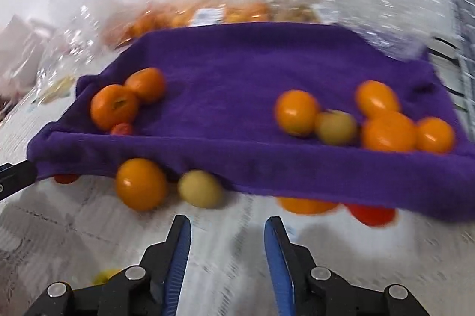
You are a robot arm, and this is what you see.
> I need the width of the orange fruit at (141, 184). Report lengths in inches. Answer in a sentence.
The orange fruit at (141, 184) has a width of 1.5 inches.
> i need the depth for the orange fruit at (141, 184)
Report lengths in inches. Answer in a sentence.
The z-distance from the camera to the orange fruit at (141, 184) is 6.1 inches.
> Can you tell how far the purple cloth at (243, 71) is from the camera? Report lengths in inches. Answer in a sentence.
From the viewpoint of this photo, the purple cloth at (243, 71) is 10.6 inches away.
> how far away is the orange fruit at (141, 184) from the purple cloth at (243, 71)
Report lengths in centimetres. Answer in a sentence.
Going straight from the purple cloth at (243, 71) to the orange fruit at (141, 184) covers 17.2 centimetres.
